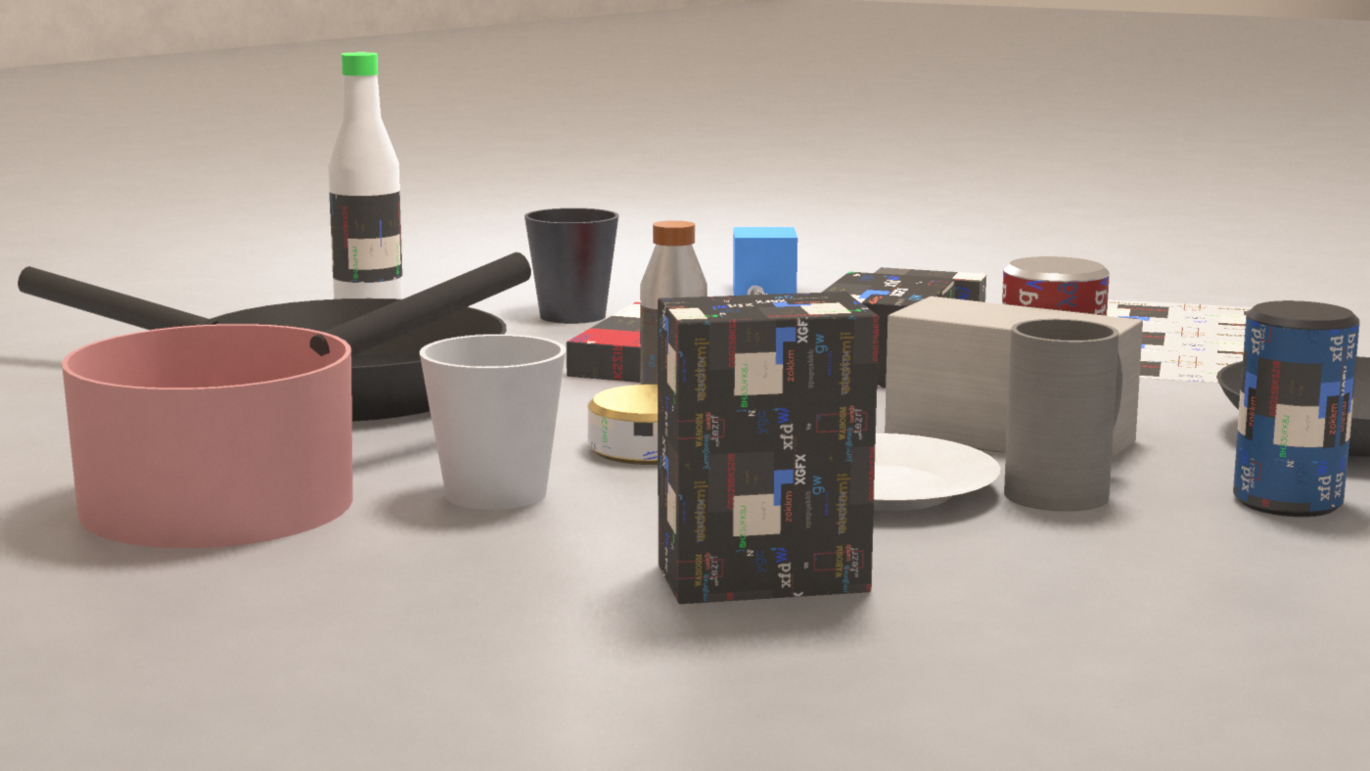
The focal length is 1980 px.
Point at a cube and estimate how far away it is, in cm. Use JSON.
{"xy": [764, 259], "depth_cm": 181.4}
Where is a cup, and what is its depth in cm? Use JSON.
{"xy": [494, 416], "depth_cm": 118.6}
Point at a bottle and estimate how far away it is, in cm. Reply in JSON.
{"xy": [364, 192], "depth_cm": 167.1}
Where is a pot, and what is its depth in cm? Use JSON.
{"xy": [233, 434], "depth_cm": 112.6}
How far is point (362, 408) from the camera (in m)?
1.400
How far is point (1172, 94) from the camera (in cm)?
360.6
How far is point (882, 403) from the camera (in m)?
1.459
